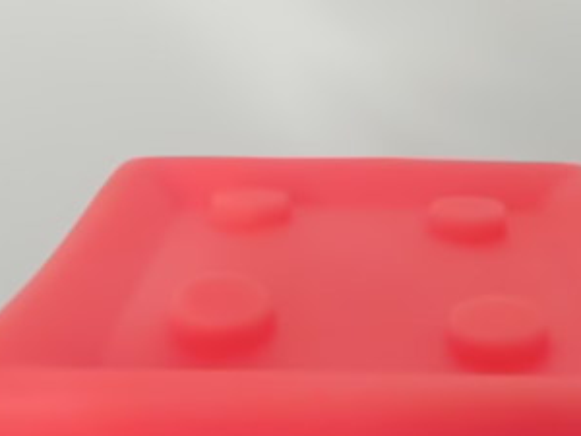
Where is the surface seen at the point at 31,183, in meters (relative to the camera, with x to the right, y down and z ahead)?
(-0.054, -0.008, 0.212)

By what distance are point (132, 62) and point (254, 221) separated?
0.119 meters

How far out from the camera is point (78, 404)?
0.067m

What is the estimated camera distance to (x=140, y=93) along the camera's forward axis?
204 mm

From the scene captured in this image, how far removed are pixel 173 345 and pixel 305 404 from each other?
12 mm

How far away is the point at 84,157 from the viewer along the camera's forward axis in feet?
0.687

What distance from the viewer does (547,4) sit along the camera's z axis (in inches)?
7.60

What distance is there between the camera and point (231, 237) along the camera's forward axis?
9.0 cm

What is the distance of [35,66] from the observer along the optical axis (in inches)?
8.03

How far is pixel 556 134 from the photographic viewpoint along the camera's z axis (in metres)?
0.201

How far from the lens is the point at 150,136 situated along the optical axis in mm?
207

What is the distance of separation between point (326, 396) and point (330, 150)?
0.142 metres

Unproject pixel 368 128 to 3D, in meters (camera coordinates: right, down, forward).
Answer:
(0.016, -0.019, 0.204)

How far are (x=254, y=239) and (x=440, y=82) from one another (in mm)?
119

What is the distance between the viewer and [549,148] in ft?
0.664

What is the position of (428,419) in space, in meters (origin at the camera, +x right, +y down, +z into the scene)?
(0.009, 0.013, 0.065)

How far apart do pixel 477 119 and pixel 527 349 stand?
0.137 metres

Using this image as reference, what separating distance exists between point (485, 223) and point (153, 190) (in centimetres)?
3.3
